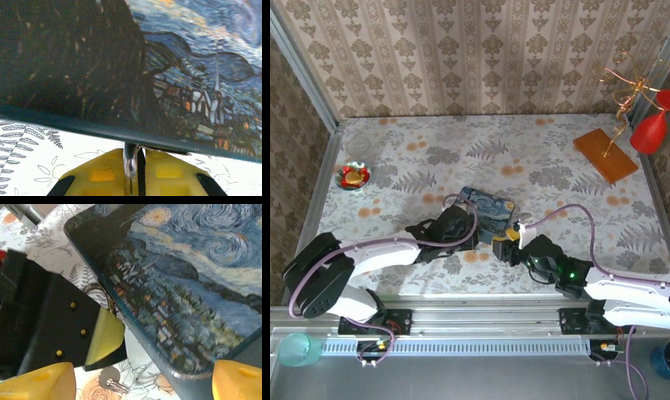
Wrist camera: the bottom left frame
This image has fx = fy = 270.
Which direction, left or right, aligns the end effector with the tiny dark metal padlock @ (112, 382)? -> Left.
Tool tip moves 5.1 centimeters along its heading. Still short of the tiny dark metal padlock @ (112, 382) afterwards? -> Yes.
